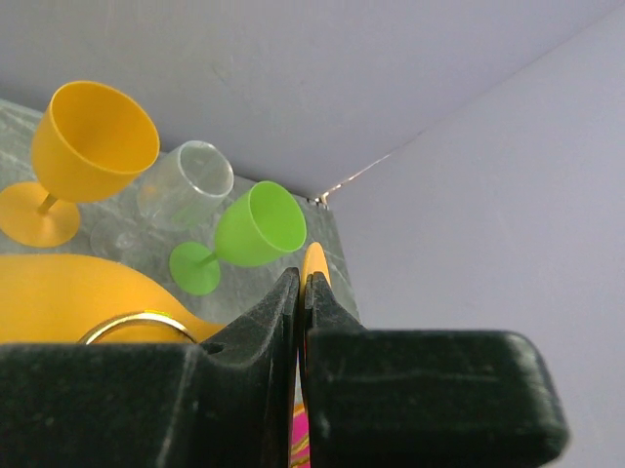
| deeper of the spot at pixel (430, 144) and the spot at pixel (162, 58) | spot at pixel (430, 144) |
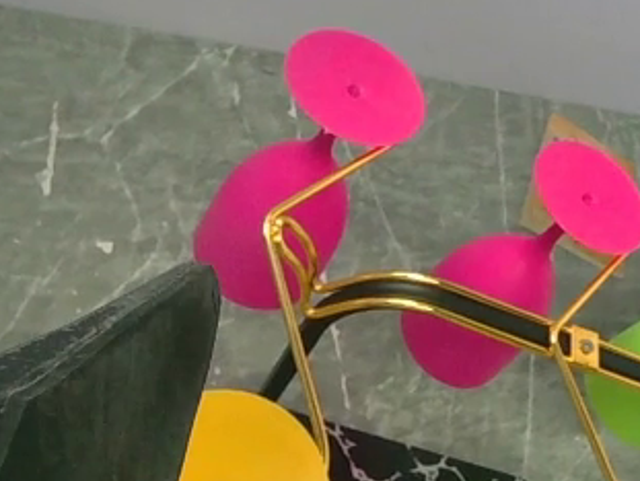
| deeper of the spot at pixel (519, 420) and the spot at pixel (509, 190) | spot at pixel (509, 190) |
